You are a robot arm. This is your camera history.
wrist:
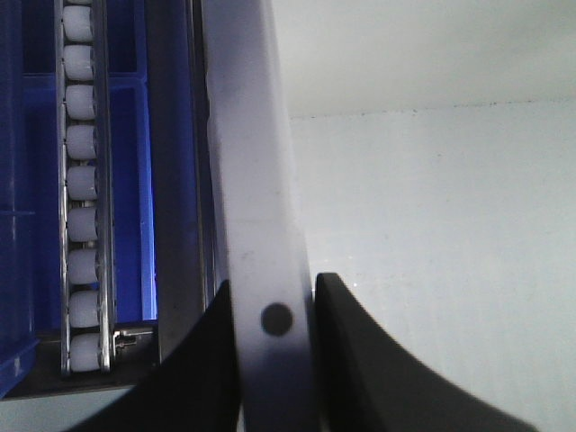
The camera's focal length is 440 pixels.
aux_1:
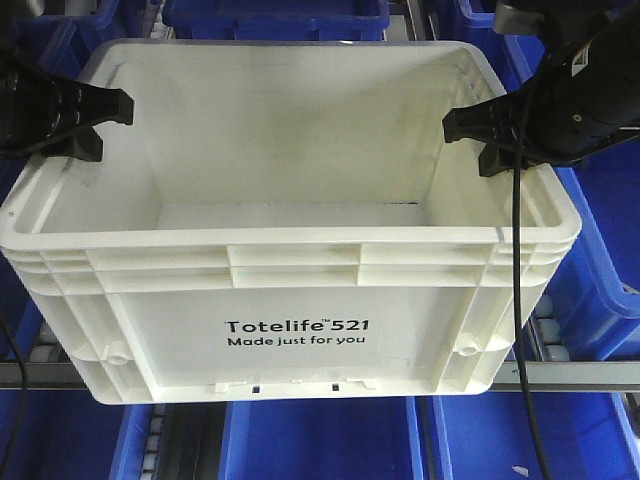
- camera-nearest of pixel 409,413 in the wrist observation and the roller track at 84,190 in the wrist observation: pixel 409,413 in the wrist observation
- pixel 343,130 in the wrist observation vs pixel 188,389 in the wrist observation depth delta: 26.1 cm
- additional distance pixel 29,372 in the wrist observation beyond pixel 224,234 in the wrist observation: 23.7 cm
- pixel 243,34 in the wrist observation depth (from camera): 9.9 cm
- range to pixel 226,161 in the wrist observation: 9.4 cm
